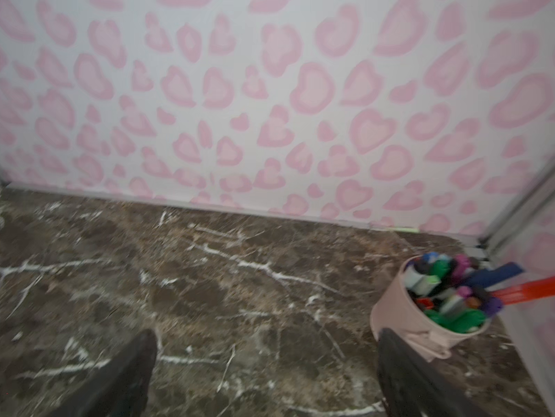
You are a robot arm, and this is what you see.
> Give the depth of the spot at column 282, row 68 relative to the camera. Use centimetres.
37.3 centimeters
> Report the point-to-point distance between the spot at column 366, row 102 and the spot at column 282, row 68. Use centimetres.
14.8 centimeters
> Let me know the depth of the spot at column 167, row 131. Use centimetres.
45.3 centimeters
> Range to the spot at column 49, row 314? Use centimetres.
35.2 centimeters
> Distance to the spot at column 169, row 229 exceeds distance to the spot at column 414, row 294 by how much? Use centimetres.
18.5 centimeters
